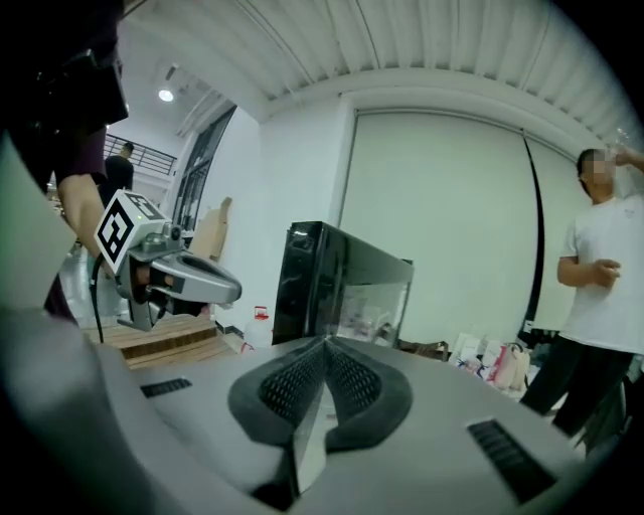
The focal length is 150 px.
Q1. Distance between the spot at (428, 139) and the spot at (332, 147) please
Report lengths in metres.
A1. 0.89

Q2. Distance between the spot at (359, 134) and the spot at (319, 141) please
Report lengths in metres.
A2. 0.43

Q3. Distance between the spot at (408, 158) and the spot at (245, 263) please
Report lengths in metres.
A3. 1.83

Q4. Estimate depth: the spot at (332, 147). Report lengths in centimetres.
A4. 116

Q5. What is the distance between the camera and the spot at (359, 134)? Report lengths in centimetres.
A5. 126

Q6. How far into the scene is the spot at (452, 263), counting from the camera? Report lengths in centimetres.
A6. 95

